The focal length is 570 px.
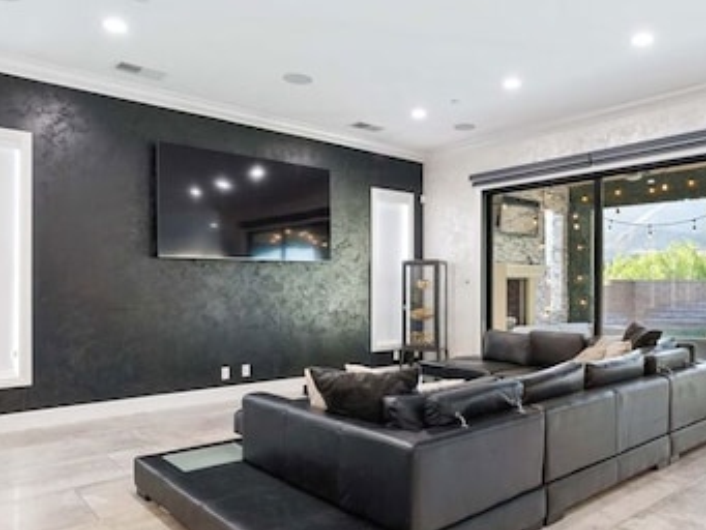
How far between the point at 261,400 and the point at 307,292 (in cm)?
371

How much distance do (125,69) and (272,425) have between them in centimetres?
370

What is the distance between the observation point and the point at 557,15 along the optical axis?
12.8ft

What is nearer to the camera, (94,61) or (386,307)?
(94,61)

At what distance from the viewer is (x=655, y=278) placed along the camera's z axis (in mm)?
5464

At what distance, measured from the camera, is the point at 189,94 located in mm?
5874

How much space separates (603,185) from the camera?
594 centimetres

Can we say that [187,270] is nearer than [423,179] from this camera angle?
Yes

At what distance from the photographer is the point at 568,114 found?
19.7 feet

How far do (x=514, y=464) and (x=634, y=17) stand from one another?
3.15 metres

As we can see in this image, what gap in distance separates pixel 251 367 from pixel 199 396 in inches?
24.6

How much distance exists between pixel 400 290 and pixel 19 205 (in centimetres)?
428

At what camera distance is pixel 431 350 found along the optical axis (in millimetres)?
7357

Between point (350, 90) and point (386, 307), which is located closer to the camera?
point (350, 90)

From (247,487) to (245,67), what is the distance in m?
3.60

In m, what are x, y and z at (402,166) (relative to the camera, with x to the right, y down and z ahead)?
(0.71, -1.28, 7.78)

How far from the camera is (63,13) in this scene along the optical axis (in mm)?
4290

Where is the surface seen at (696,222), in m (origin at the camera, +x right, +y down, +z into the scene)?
(3.28, -0.40, 5.16)

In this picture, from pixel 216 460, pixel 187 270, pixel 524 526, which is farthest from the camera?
pixel 187 270

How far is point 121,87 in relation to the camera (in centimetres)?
564

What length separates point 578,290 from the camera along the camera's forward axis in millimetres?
6157

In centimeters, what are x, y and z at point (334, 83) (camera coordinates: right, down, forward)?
(-13, -160, 540)

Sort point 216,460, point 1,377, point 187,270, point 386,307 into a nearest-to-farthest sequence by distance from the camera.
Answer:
1. point 216,460
2. point 1,377
3. point 187,270
4. point 386,307
